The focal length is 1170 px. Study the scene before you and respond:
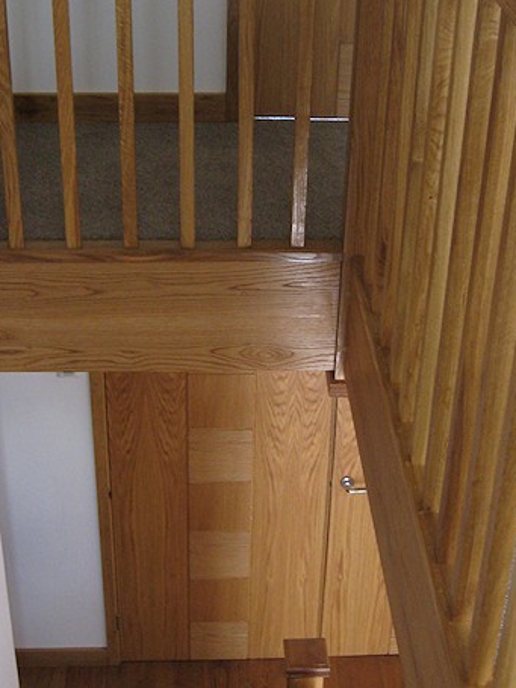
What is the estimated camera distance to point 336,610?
15.0 ft

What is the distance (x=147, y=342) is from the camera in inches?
107

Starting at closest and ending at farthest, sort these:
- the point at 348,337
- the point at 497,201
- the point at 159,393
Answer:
1. the point at 497,201
2. the point at 348,337
3. the point at 159,393

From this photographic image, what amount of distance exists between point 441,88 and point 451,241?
9.6 inches

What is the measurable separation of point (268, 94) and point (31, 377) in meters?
1.27

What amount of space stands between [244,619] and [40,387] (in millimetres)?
1294

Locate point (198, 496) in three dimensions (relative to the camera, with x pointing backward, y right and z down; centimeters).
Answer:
(-429, -22, 56)

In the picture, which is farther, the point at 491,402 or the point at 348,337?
the point at 348,337

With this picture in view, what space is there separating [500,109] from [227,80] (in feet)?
7.45

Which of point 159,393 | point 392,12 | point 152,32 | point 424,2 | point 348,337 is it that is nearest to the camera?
point 424,2

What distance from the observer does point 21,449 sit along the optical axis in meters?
4.13

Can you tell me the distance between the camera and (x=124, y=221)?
2.58 m

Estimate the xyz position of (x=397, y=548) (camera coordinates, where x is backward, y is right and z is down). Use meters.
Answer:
(-1.91, 0.22, 0.33)

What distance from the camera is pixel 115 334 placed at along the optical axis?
2.71 m

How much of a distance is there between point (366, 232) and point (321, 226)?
357mm

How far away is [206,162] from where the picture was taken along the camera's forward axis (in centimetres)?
318

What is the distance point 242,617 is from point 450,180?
325 centimetres

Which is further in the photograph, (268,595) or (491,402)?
(268,595)

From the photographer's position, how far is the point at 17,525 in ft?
14.0

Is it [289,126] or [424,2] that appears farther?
[289,126]

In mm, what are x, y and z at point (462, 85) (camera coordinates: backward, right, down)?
(-1534, 270, -341)

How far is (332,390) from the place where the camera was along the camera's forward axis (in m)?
2.74

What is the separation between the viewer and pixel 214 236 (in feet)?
8.85
